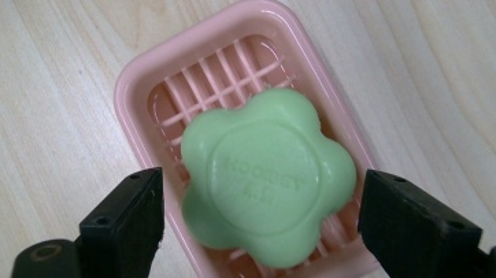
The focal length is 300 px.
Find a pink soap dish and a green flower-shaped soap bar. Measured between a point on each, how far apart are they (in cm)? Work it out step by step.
Pink soap dish: at (244, 52), depth ≈ 13.5 cm
Green flower-shaped soap bar: at (271, 173), depth ≈ 10.1 cm
Gap across the image ≈ 5.4 cm
Depth gap = 13.5 - 10.1 = 3.4 cm
Straight-line distance = sqrt(gap across the image^2 + depth gap^2) = sqrt(5.4^2 + 3.4^2) = 6.4 cm
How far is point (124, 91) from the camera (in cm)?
12.2
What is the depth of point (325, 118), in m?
0.124
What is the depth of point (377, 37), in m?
0.148
